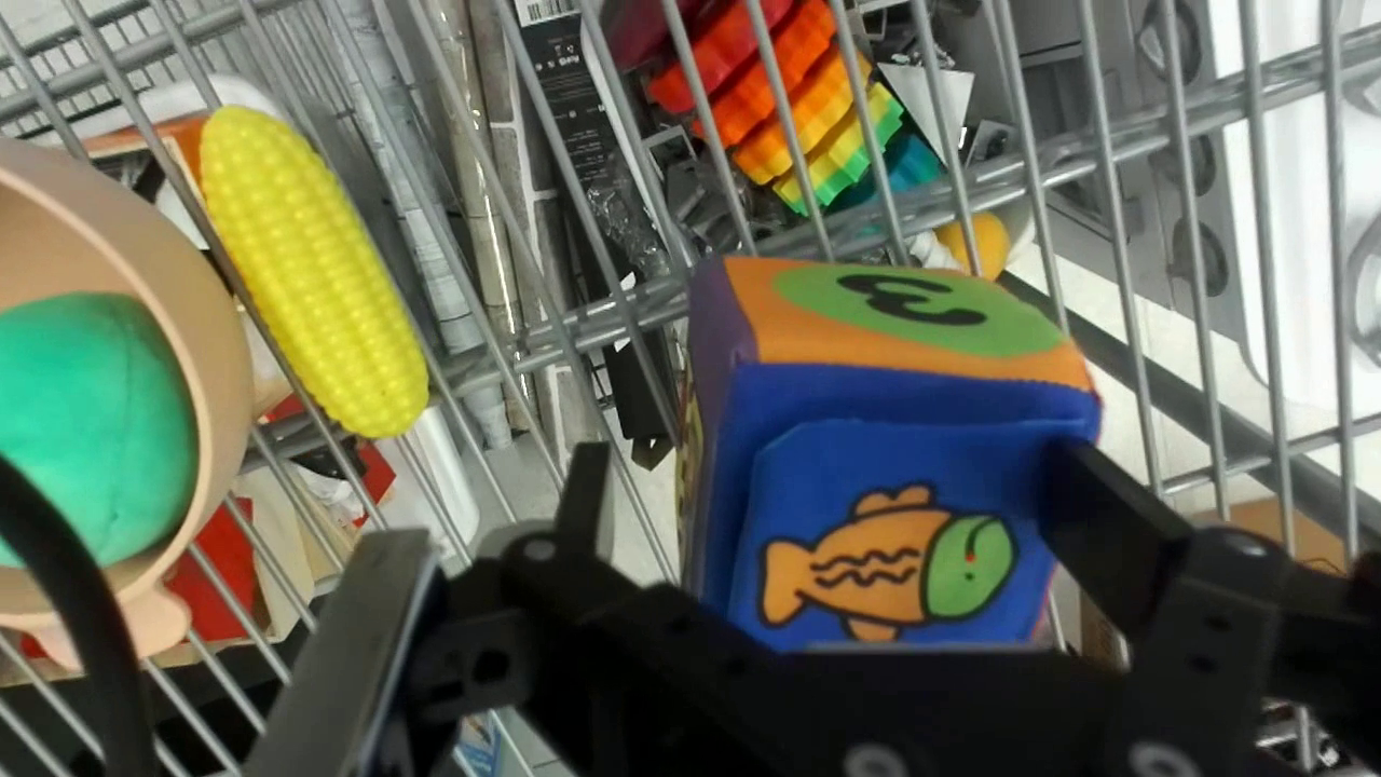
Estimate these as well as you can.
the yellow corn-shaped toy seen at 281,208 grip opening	3.2 cm.
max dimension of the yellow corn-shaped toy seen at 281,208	9.1 cm.
